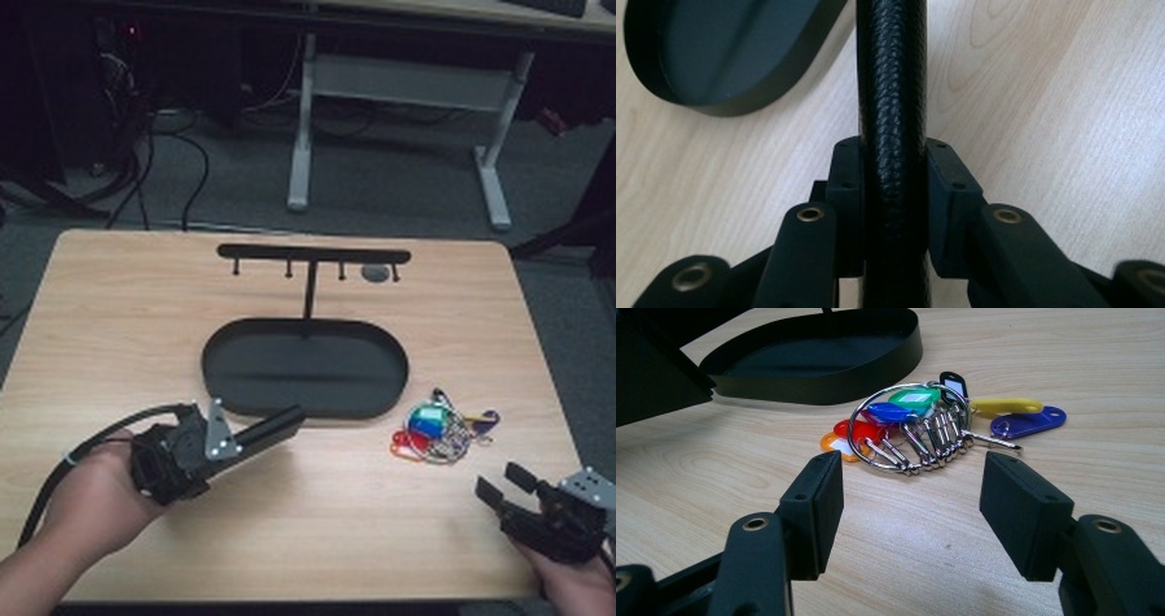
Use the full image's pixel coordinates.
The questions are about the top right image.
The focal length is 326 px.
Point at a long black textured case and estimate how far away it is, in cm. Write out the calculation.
Position in the image: (890, 101)
Endpoints: (862, 145), (924, 144)
Size in pixels = √((924 − 862)² + (145 − 144)²) = 62 px
Real size ≈ 1.7 cm
Depth = focal length × real size ÷ size in pixels = 326 × 1.7 ÷ 62 = 8.9 cm
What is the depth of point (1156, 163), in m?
0.163
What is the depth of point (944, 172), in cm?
8.4
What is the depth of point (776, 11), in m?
0.242
